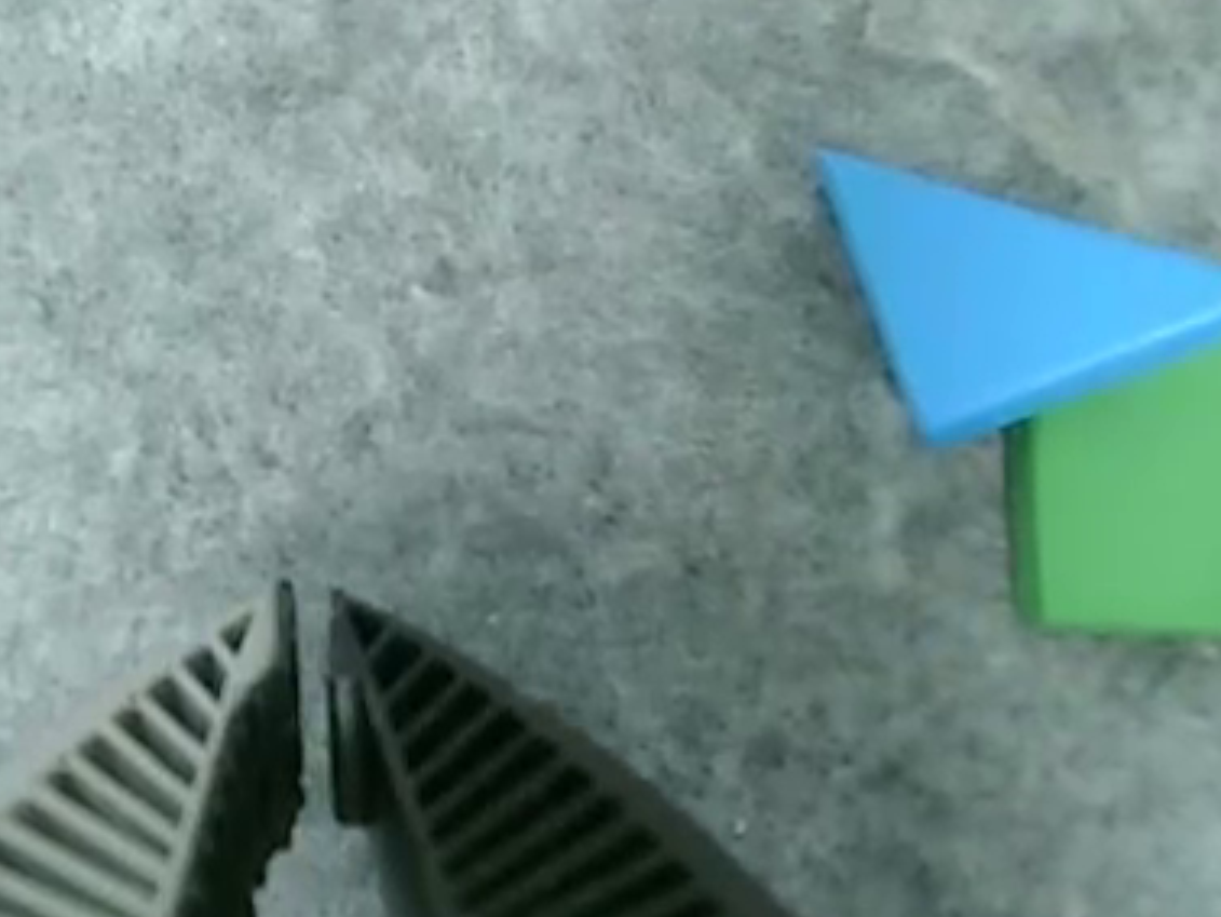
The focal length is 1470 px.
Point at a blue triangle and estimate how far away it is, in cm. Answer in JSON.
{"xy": [1028, 296], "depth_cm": 13.6}
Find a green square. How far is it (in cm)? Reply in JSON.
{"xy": [1199, 474], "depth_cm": 13.8}
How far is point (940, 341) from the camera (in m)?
0.138
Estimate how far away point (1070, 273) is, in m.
0.134
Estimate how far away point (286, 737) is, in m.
0.121
